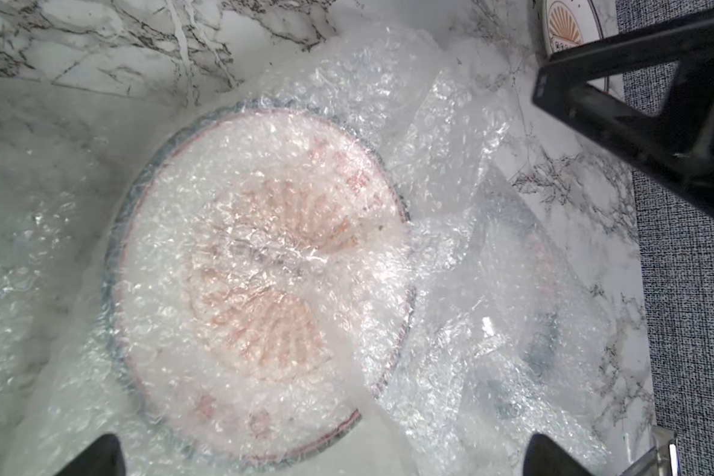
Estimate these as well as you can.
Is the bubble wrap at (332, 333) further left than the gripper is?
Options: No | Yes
No

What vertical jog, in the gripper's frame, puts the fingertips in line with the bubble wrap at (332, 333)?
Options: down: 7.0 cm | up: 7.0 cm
down: 7.0 cm

